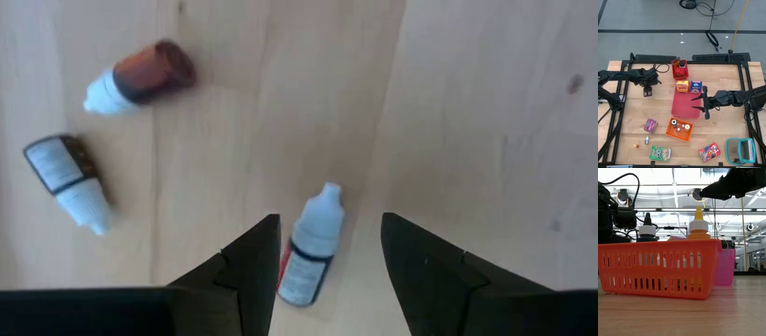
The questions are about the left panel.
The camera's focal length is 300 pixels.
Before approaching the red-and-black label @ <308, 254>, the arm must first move one centimetre left and one centimetre down.
